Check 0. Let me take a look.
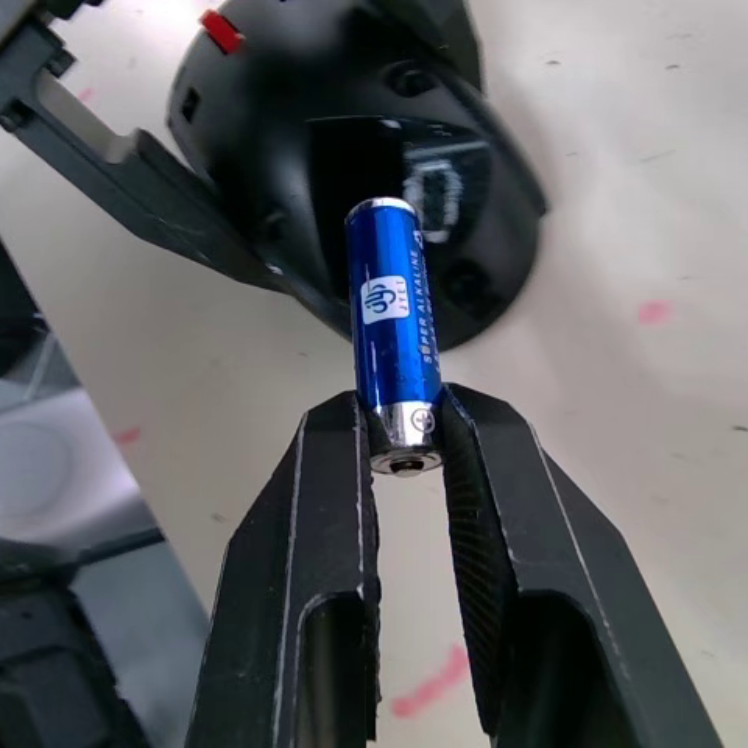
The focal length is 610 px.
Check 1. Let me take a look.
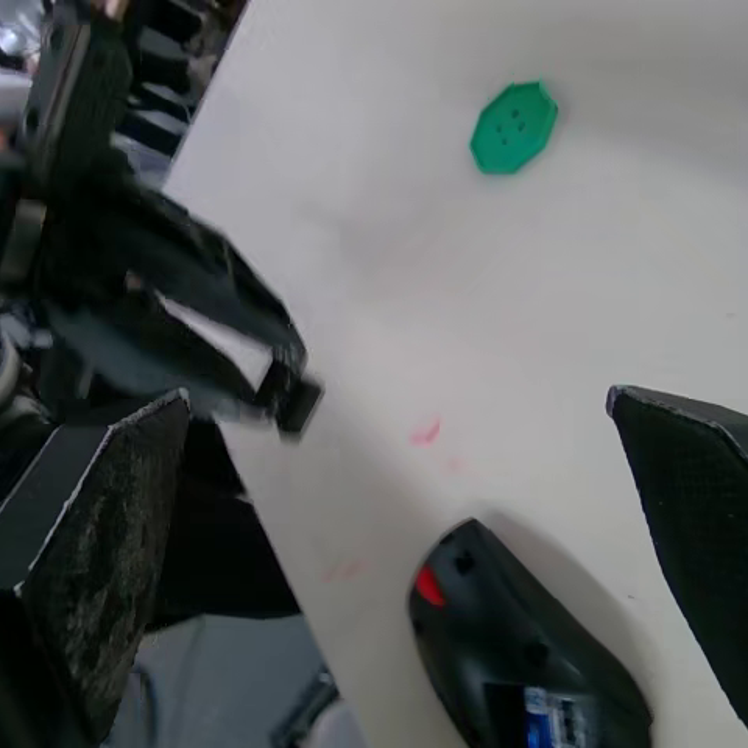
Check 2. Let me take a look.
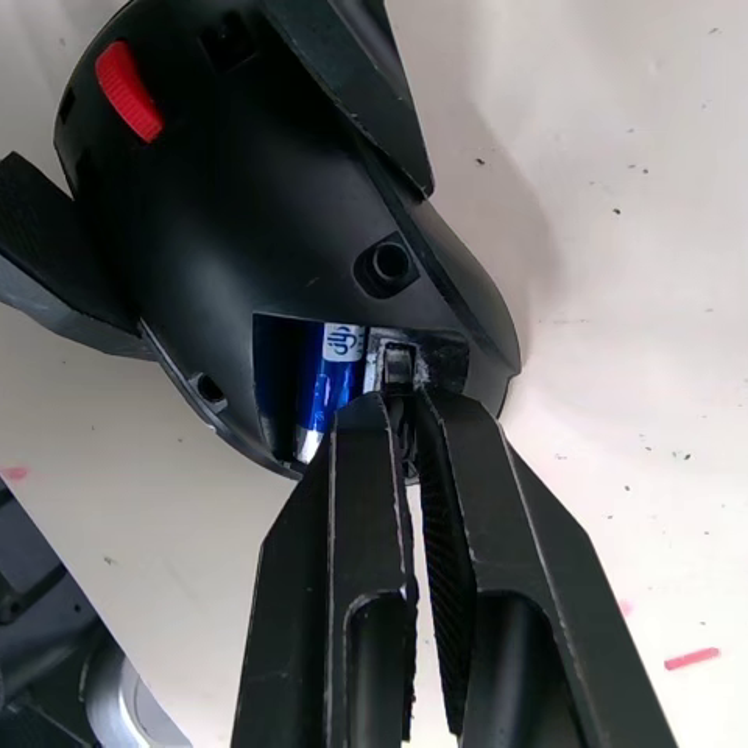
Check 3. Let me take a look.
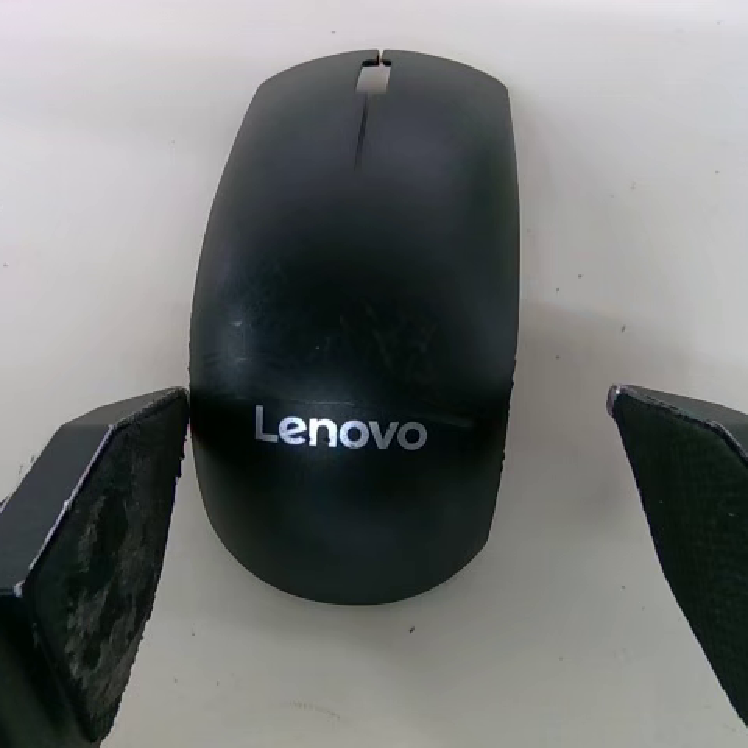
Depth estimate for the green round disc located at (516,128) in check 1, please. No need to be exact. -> 11 in
